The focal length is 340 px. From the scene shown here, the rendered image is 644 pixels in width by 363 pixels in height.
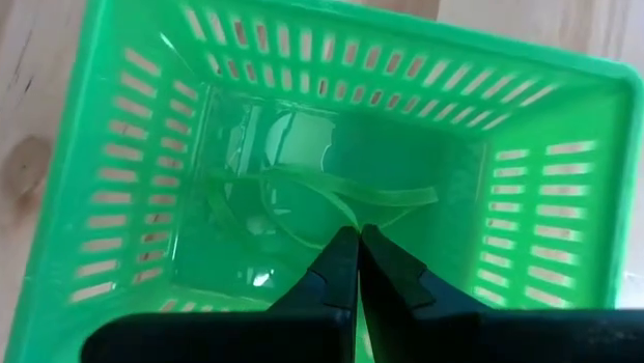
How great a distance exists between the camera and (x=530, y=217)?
0.116 metres

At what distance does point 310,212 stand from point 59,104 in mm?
114

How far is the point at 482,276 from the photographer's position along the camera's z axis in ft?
0.438

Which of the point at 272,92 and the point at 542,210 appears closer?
the point at 542,210

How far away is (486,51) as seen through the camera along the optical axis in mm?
92

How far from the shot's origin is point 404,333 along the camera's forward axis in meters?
0.060

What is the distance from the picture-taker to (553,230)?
0.107 m

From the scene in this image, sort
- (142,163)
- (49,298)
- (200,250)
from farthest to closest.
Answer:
(200,250)
(142,163)
(49,298)

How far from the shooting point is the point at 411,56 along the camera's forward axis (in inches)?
3.98

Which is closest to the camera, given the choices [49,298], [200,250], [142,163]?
[49,298]

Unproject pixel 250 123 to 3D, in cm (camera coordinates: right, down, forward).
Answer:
(-3.0, -2.4, 14.1)

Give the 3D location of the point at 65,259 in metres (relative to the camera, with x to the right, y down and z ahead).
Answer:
(-0.067, 0.020, 0.088)

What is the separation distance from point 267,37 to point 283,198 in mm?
62

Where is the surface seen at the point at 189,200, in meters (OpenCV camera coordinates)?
(-0.054, 0.008, 0.138)

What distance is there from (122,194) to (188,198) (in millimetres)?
34

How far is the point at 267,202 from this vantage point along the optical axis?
0.140 metres

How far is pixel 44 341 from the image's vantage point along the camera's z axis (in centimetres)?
8.5

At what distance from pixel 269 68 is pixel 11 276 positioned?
5.22 inches

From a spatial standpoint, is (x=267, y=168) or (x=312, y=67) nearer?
(x=312, y=67)

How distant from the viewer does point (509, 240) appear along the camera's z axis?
124 mm

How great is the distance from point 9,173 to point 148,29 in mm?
96
